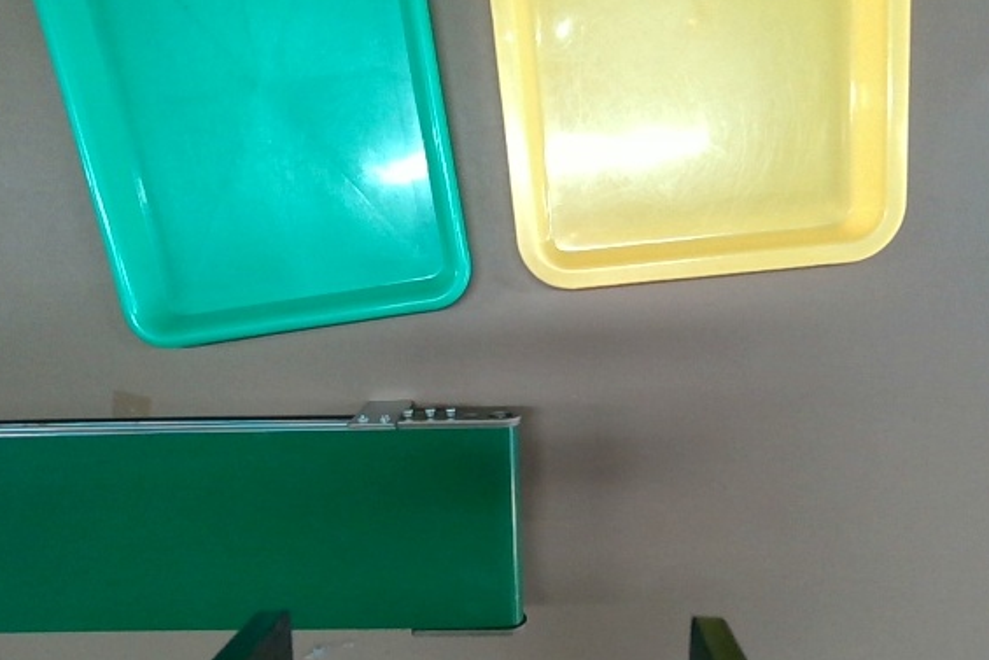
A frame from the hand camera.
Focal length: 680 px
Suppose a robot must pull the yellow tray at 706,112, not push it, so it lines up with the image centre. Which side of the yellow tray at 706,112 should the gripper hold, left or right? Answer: left
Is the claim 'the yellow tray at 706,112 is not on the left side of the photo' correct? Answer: yes
